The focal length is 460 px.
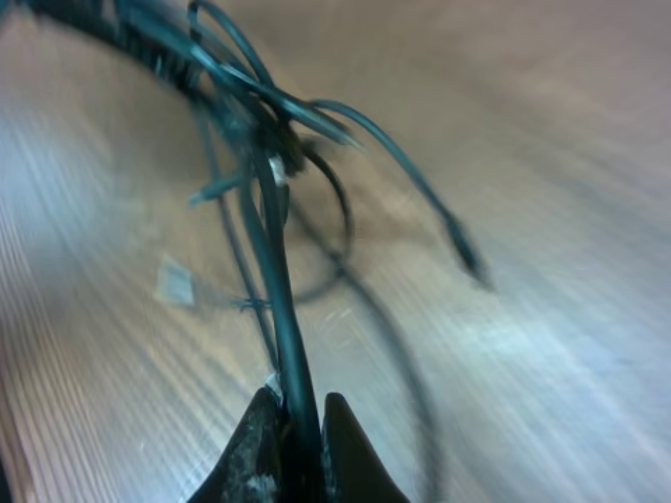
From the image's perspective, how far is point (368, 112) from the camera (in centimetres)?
33.8

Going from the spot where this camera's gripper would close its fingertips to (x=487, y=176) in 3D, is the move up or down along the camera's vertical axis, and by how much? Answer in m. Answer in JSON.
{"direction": "up", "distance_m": 0.083}

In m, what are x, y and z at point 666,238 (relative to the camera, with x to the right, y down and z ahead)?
(0.183, -0.007, 0.257)

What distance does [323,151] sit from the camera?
1.114ft

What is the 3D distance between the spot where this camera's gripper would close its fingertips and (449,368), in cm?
19.0

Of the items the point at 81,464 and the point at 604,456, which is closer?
the point at 604,456

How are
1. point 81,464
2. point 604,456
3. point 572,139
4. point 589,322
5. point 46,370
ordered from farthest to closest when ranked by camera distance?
point 46,370
point 81,464
point 572,139
point 589,322
point 604,456

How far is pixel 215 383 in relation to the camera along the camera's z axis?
30.7 centimetres

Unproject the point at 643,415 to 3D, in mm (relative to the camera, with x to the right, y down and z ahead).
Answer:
(156, 83, 235)

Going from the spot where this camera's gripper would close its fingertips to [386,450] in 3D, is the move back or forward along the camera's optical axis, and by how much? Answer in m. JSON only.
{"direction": "forward", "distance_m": 0.169}

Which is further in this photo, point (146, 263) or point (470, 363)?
point (146, 263)

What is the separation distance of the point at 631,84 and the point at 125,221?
15.04 inches

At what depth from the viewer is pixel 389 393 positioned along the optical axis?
273 mm

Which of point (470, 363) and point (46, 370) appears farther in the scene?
point (46, 370)

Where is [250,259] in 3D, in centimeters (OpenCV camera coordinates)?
(-6.2, 0.6, 33.0)

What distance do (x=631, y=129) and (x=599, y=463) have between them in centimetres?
19.3

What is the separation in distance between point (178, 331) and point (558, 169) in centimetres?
27.9

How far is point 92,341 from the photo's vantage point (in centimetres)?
34.8

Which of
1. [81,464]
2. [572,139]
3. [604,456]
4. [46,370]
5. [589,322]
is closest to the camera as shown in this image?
[604,456]

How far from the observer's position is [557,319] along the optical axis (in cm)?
26.0

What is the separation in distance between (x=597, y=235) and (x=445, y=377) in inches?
4.75

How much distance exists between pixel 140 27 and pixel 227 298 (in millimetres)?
185

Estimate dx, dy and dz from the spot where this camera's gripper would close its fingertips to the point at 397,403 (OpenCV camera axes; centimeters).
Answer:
(4.1, 5.5, 17.5)

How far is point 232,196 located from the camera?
353 millimetres

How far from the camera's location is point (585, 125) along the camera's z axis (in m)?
0.289

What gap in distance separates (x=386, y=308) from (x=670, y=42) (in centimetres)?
24.3

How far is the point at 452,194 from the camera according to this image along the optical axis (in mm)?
300
